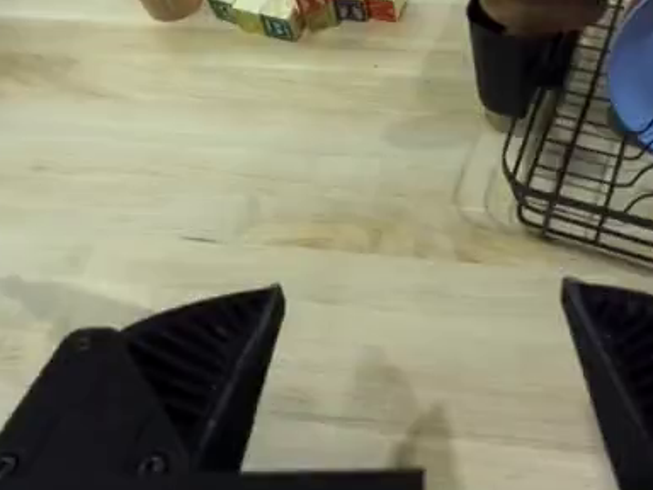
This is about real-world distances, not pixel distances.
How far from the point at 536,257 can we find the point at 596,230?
0.174ft

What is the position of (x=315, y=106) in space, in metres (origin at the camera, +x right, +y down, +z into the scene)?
(-0.009, -0.130, 0.586)

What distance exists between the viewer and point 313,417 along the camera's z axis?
0.47 m

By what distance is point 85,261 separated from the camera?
558 mm

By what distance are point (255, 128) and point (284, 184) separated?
0.223 feet

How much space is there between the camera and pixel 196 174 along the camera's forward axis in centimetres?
57.6

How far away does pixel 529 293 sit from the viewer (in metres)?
0.48

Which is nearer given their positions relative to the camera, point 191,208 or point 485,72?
point 485,72

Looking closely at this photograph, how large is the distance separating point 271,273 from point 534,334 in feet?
0.71

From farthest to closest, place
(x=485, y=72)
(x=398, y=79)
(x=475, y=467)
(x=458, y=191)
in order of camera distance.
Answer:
(x=398, y=79)
(x=458, y=191)
(x=485, y=72)
(x=475, y=467)

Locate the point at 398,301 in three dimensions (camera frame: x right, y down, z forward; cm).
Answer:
(5.8, 4.5, 49.3)

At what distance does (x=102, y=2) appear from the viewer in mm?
686

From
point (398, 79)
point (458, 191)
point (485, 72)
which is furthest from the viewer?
point (398, 79)

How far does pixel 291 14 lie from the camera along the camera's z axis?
0.60 m

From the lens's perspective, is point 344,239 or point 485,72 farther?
point 344,239

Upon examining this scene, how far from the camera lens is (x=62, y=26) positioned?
26.78 inches

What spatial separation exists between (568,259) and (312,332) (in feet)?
0.70

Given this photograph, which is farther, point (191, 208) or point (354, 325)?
point (191, 208)

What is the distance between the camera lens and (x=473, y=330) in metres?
0.47

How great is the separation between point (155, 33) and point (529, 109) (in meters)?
0.38

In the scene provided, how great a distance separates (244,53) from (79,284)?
26.4 cm

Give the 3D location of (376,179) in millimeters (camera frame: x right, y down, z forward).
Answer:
(44, -57, 542)

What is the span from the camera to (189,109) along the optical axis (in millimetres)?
608
